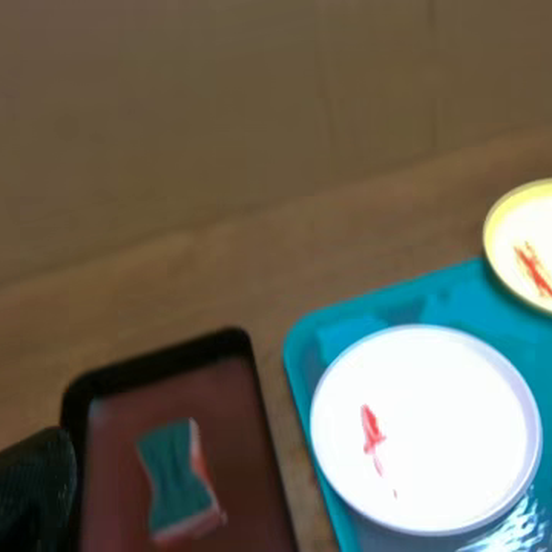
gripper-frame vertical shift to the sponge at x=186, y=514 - Down by 26.3 cm
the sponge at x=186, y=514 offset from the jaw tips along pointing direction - 19.4 cm
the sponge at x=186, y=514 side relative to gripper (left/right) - Left
